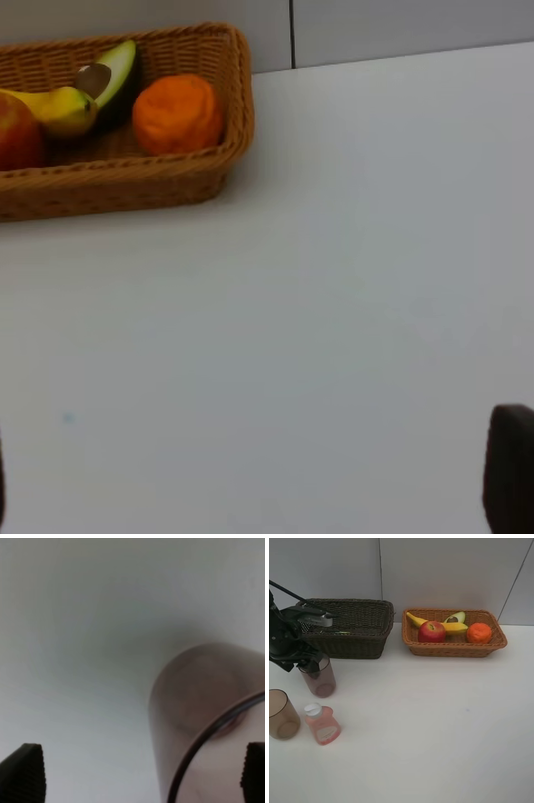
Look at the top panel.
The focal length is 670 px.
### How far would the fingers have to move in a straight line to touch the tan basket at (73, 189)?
41.3cm

